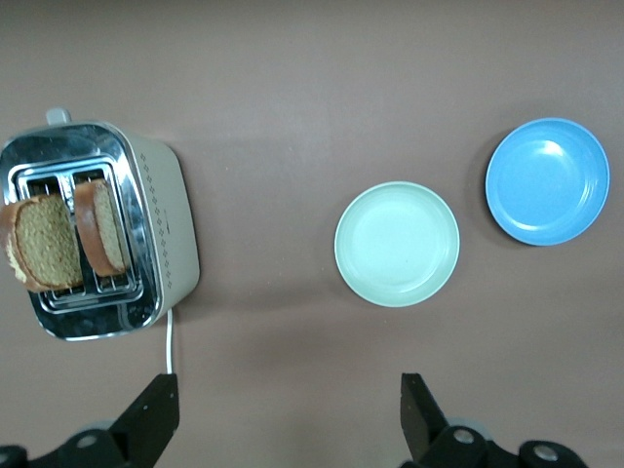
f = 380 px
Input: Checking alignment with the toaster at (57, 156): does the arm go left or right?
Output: Left.
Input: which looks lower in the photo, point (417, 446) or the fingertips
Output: Point (417, 446).
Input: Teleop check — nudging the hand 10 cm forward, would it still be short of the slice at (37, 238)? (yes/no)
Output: Yes.
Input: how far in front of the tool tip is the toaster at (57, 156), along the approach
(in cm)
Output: Roughly 26.1 cm.
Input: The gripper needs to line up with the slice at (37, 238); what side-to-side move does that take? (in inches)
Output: Left by 11.3 in.
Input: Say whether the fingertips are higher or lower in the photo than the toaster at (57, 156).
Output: Lower.
